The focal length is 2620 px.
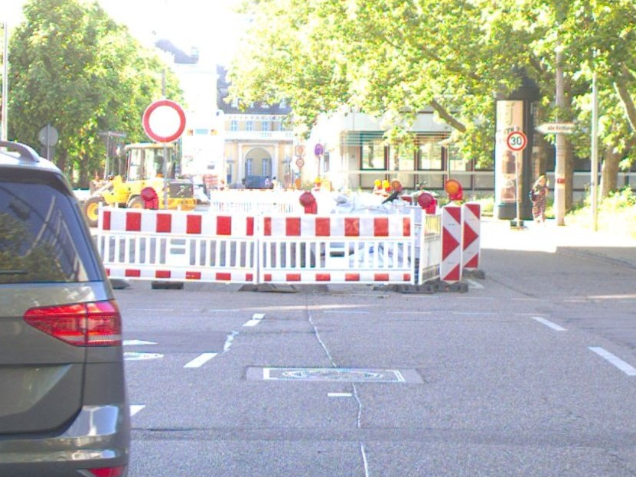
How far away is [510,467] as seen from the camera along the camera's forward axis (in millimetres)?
13361

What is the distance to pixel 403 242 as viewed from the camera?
4288cm

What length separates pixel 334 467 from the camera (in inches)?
521

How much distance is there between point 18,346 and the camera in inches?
366

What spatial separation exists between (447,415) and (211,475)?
3.37 metres

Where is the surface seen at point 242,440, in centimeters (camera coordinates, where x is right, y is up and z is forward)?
(-41, -110, 1443)

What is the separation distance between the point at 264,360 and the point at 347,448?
20.5ft

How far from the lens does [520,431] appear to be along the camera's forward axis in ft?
49.6

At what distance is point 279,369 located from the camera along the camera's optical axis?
19.4 m

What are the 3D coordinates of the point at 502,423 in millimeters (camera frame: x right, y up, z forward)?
(1082, -1077, 15404)

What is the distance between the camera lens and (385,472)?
13.0 m

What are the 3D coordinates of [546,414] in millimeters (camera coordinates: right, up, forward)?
(1396, -1069, 16077)

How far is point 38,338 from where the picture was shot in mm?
9329

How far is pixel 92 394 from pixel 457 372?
9.95 m

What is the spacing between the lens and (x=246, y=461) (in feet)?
44.3
